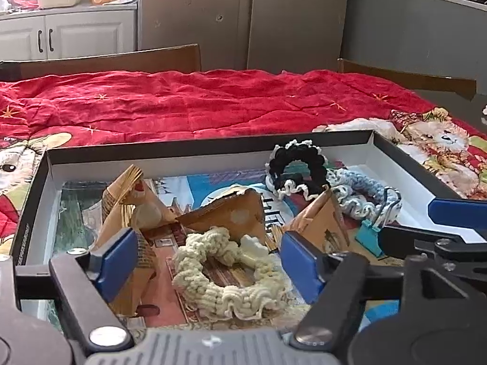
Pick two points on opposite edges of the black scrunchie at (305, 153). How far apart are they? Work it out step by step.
Actual size ~ 4.8 cm
Edges: (269, 175), (324, 166)
Apparent size = sqrt((324 - 269)**2 + (175 - 166)**2) = 56 px
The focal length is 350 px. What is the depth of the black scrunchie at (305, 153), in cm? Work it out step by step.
Distance from the camera = focal length * actual size / apparent size = 350 * 4.8 / 56 = 30.0 cm
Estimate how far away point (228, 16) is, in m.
1.357
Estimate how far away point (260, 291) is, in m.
0.178
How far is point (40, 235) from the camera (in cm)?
21.2
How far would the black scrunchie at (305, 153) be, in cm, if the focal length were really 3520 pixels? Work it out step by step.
Distance from the camera = focal length * actual size / apparent size = 3520 * 4.8 / 56 = 301.7 cm
